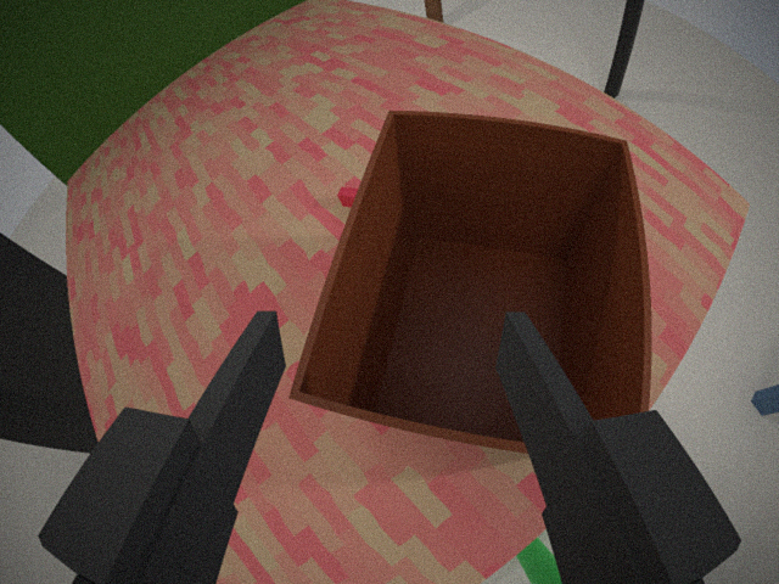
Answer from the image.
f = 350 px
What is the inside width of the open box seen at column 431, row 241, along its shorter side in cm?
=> 14.3 centimetres
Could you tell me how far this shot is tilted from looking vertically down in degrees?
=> 25°
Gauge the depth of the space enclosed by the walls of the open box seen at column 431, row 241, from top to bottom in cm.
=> 15.0 centimetres
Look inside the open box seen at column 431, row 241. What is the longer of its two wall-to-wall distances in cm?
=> 17.0 centimetres
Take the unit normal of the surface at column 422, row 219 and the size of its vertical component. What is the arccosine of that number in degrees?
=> 90°
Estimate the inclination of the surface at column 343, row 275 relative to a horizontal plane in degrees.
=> 90°
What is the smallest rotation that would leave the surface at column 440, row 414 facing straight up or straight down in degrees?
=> 0°
